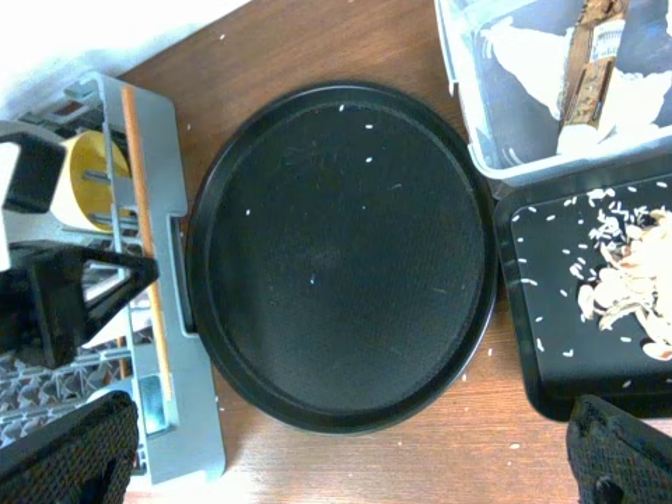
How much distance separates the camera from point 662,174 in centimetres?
35.0

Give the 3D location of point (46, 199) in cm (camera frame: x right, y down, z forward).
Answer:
(-17.1, -3.1, 27.3)

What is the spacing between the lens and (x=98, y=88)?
549mm

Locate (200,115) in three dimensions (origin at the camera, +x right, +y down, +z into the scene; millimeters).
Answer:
(-173, -175, 588)

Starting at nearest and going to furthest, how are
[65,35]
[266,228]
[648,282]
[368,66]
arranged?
[648,282]
[368,66]
[266,228]
[65,35]

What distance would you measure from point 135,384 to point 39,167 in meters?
0.275

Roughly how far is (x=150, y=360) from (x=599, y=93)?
1.586 feet

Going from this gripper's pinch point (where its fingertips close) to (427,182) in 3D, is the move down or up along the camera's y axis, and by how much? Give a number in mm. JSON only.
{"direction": "up", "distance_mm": 102}

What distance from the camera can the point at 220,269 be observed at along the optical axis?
551 millimetres

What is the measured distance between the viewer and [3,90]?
2.161 feet

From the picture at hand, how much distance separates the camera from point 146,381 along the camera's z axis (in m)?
0.485

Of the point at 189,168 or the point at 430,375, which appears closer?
the point at 430,375

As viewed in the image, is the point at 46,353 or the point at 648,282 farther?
the point at 648,282

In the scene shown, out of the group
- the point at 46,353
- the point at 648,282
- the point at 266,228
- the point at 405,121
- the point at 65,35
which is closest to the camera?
the point at 46,353

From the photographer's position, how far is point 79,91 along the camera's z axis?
0.555 metres

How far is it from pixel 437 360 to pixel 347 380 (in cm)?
9.7

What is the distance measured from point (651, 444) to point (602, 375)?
1.124ft

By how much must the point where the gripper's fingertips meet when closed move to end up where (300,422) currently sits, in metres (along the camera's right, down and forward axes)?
(-0.040, 0.142, 0.379)

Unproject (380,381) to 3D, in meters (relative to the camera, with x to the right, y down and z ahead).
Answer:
(0.044, 0.128, 0.449)

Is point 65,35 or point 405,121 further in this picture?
point 65,35

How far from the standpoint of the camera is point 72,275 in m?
0.266

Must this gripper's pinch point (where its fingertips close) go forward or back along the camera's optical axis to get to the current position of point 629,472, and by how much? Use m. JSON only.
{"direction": "back", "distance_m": 0.022}

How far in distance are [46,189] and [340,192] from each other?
27.4cm

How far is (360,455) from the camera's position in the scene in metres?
0.458

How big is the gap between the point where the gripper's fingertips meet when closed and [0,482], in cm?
5.8

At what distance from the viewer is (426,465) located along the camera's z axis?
1.400 feet

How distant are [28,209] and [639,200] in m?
0.433
